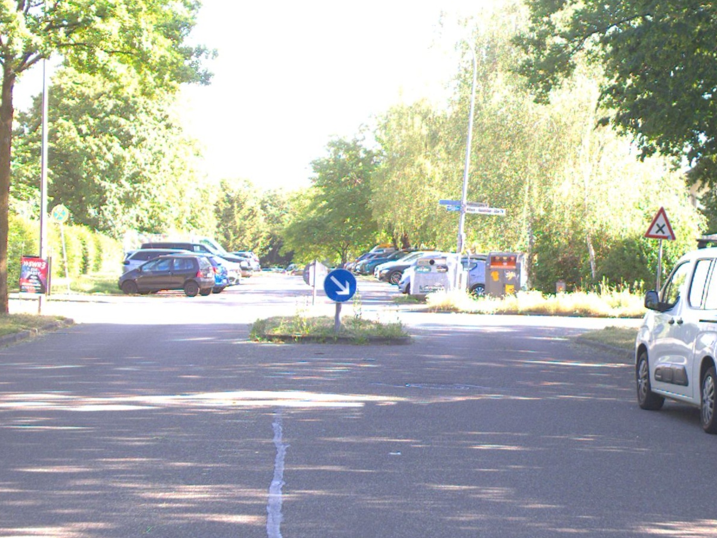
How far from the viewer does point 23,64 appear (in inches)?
1689

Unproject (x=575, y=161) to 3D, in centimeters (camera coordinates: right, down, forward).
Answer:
(725, -356, 6818)

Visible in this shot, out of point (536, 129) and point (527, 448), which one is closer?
point (527, 448)

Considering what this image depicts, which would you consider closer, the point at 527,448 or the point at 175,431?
the point at 527,448

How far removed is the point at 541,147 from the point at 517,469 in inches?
2155

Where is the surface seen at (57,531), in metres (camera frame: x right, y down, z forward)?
(-1.69, 1.46, 11.51)

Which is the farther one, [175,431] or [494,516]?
[175,431]

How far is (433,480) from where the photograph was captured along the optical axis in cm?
1443

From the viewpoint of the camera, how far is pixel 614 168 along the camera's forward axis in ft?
228

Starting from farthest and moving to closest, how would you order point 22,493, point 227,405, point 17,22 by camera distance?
point 17,22 > point 227,405 > point 22,493

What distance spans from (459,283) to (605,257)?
17.0ft

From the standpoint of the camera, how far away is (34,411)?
20420 millimetres

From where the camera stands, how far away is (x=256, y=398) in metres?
22.2

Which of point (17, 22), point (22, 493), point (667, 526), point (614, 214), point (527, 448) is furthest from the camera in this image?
point (614, 214)

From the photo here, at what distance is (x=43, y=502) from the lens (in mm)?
12888

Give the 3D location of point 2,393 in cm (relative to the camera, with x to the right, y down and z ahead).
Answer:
(-398, 139, 2298)

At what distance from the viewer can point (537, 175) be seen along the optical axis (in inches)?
2951

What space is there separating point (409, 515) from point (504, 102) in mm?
60786

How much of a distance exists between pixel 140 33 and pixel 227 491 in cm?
2821

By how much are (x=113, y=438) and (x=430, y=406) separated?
4815 millimetres

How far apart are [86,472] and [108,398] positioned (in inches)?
298

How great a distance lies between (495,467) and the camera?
1535cm

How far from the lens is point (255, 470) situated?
14.8 meters
